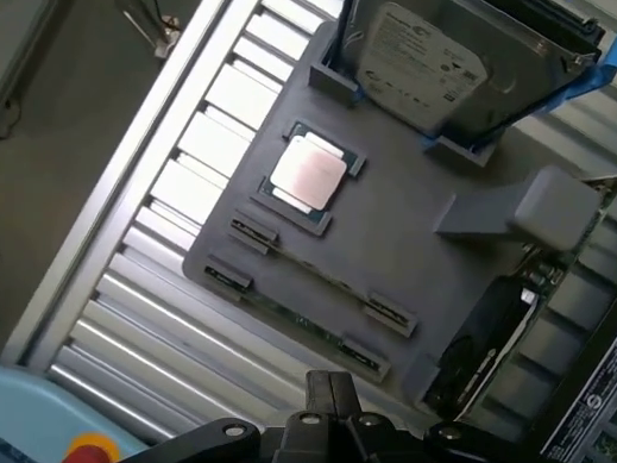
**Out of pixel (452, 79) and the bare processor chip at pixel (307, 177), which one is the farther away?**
the bare processor chip at pixel (307, 177)

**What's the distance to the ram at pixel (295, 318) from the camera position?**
333 mm

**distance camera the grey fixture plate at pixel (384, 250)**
334 mm

